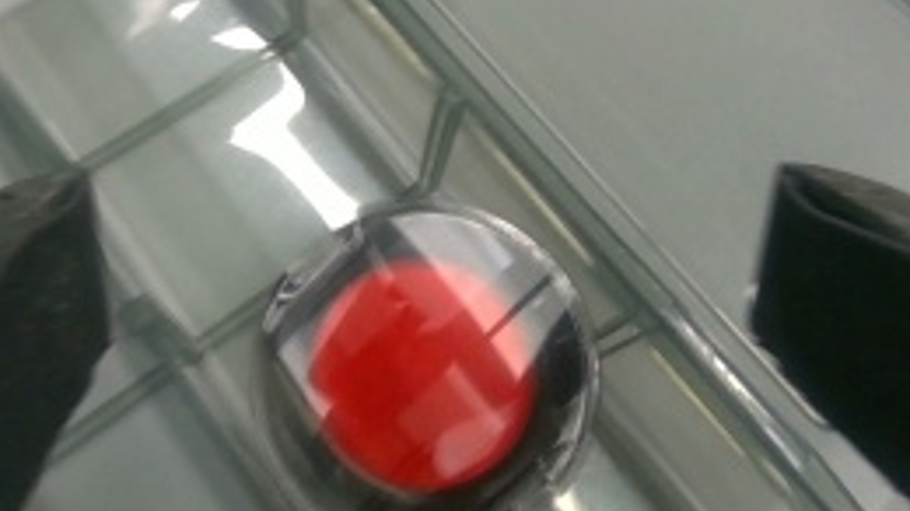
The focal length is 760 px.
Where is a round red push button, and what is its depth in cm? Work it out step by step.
Location: (421, 351)
Edges: (421, 264), (421, 491)
Size in the image = 491 - 264 = 227 px
Actual size ≈ 4.3 cm
Depth = focal length · actual size / size in the image = 760 · 4.3 / 227 = 14.4 cm
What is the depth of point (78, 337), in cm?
8.6
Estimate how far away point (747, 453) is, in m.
0.150
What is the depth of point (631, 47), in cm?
18.5
